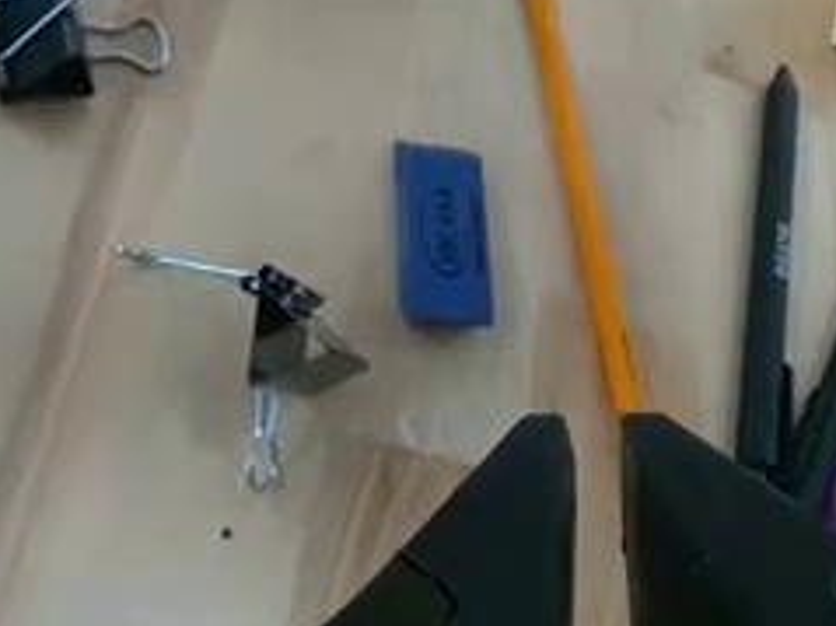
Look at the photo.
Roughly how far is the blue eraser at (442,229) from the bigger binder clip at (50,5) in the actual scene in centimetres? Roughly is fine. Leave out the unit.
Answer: 10
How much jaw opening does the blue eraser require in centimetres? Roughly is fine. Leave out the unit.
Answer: 2
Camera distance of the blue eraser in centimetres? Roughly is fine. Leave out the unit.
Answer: 26
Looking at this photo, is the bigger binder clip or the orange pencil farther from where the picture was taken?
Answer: orange pencil
